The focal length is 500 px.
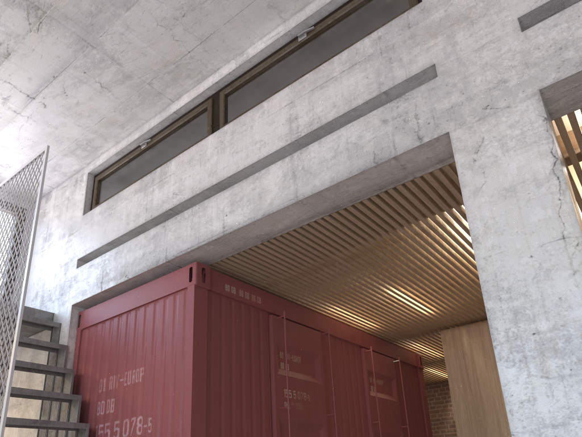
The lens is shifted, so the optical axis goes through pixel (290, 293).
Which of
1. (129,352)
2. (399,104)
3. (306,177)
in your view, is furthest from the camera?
(129,352)

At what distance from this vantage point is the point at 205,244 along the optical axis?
4.33 m

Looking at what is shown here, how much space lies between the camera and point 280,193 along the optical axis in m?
3.90

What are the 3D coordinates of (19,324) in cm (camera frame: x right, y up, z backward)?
(-212, -24, -388)

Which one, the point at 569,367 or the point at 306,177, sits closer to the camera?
the point at 569,367

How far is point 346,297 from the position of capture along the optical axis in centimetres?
571

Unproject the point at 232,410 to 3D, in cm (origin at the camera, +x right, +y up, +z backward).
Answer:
(-52, -104, -442)

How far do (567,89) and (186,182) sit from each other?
3.20m

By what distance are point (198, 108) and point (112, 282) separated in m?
1.98

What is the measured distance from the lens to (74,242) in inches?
231

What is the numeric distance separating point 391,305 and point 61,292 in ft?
12.7

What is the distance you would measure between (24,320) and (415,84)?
455cm

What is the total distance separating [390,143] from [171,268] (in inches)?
94.9

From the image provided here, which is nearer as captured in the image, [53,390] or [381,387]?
[53,390]

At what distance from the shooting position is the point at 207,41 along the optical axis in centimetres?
461

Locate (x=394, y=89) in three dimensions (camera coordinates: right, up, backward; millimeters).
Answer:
(730, 1435, -3509)

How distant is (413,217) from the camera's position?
4.12 metres

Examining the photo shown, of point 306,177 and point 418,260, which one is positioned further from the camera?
point 418,260

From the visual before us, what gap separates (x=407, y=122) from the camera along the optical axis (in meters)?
3.32

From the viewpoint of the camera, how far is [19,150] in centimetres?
590

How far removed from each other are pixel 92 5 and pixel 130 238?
2139mm

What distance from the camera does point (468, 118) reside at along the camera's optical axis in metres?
3.04

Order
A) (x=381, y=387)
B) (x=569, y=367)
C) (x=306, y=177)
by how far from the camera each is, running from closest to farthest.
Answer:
(x=569, y=367)
(x=306, y=177)
(x=381, y=387)
